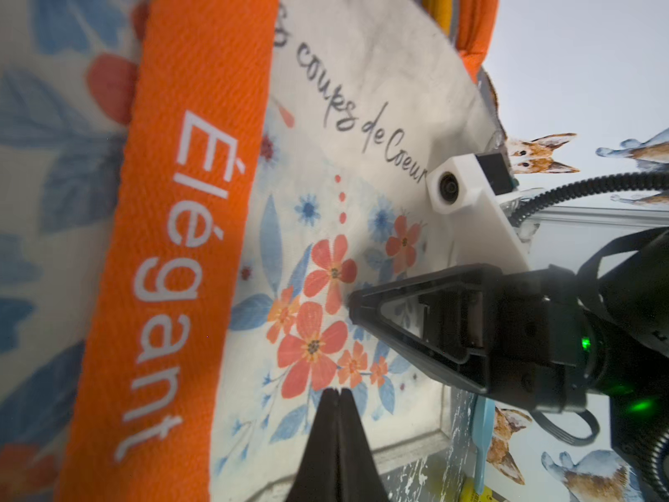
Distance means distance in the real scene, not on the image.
Distance (pixel (228, 214), pixel (135, 466)): 7 cm
pixel (228, 214) depth from viewpoint: 9 cm
true distance pixel (316, 466) to pixel (131, 462): 6 cm
farther from lens, pixel (316, 466) or pixel (417, 153): Pixel (417, 153)
pixel (131, 462) distance from viewpoint: 8 cm
